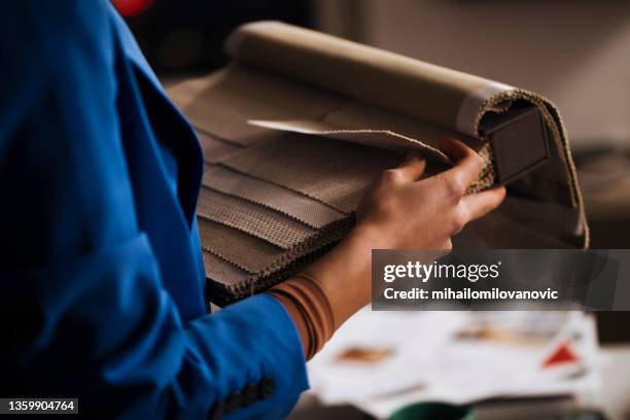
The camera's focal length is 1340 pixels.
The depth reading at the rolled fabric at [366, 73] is 1.35 m.
